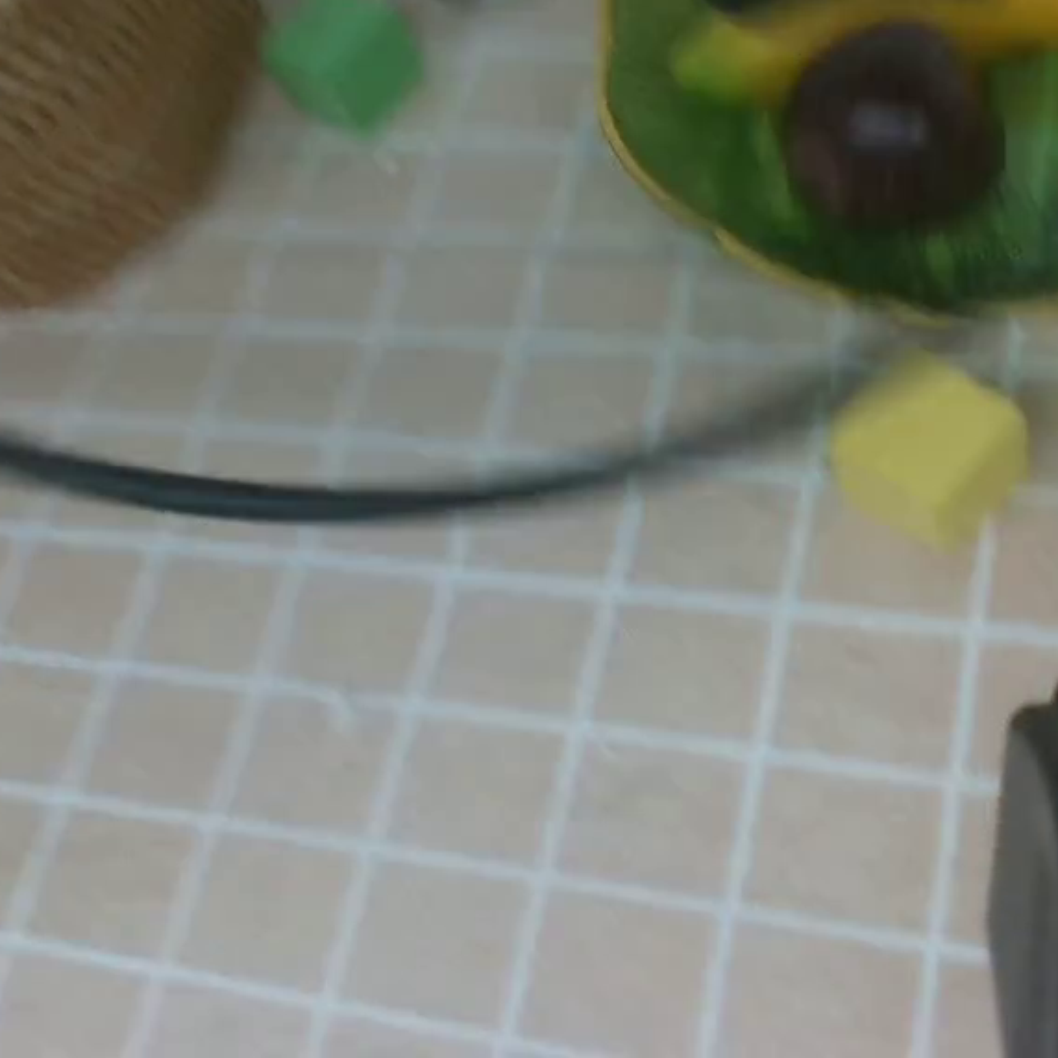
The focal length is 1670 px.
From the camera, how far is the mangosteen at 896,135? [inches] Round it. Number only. 17
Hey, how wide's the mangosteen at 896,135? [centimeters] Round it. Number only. 5
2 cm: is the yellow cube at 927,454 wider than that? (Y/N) Y
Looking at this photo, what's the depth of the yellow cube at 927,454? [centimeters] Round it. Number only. 41
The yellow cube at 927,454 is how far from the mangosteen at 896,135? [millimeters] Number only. 88
